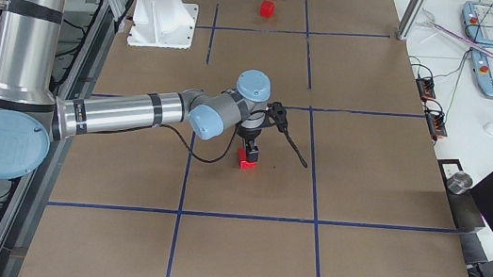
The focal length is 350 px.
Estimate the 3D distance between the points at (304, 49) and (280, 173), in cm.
56.0
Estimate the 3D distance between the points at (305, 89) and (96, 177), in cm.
77.7
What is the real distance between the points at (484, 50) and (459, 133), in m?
0.463
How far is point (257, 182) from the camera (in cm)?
107.9
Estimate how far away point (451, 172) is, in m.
1.129
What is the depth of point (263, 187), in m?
1.065
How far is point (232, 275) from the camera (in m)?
0.924
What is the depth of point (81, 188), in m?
1.065
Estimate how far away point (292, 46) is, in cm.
141.5
